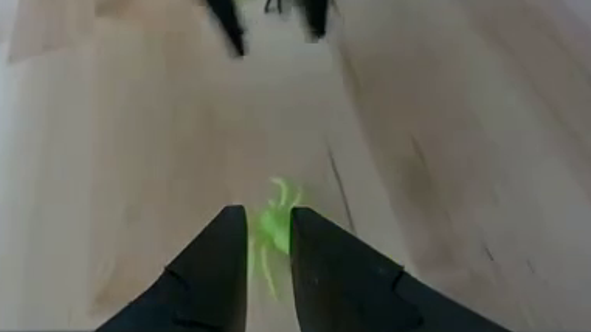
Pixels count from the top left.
Input: Farther one, the surface at (390, 249) or the surface at (352, 69)?
Output: the surface at (352, 69)
Input: Out of the surface at (351, 269) and the surface at (380, 152), which one is the farther away?
Output: the surface at (380, 152)
Input: Find the real distance, not the image one, between the surface at (352, 69) and the spider at (269, 230). Report lengths in centimetres.
Output: 6.2 centimetres
Input: Check whether the surface at (211, 228) lies at a greater depth than the spider at (269, 230). (Y/N)
Output: N
Input: Which is the far one, the surface at (425, 303) or the surface at (290, 157)?
Output: the surface at (290, 157)
